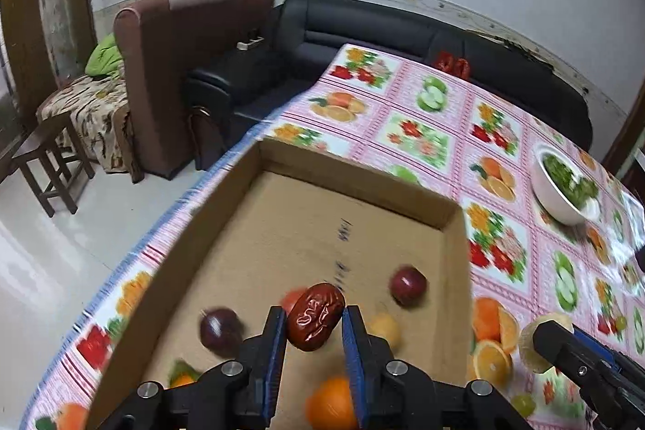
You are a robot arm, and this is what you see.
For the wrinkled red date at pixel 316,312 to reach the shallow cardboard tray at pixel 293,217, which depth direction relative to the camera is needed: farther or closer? farther
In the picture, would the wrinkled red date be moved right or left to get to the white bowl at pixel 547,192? right
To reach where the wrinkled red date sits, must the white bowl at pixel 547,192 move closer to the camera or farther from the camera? closer
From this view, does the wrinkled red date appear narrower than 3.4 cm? Yes.
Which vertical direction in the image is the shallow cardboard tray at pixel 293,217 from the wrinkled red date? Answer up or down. up
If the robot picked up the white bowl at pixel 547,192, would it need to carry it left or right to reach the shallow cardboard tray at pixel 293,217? left
